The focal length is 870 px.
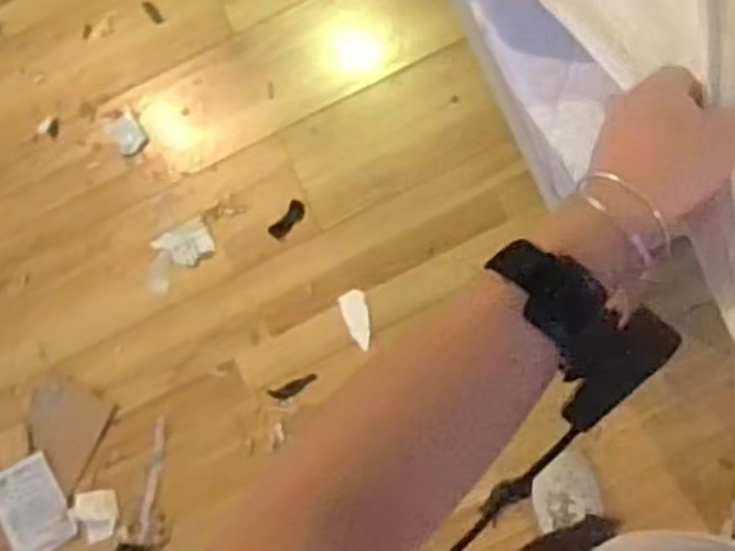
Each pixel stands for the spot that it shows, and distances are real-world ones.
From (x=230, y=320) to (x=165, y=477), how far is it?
0.926ft

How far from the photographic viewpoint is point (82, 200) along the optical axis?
1725mm

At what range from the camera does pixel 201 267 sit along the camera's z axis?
162.0 cm

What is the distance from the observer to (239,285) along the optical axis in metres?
1.60

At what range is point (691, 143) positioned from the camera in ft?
1.50

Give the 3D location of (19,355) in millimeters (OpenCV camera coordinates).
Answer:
(-582, 140, 1671)

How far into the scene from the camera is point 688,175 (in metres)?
0.45

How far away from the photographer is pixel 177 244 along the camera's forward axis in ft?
5.39

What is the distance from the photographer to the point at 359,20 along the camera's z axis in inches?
64.21

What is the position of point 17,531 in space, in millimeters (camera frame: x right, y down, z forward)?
(-552, 422, 1576)

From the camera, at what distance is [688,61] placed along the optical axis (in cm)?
49.8

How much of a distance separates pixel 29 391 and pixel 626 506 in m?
1.04

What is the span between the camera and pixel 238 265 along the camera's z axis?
63.46 inches

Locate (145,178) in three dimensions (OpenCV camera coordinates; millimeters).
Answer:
(-383, -176, 1700)

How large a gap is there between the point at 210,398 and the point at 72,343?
0.881 ft
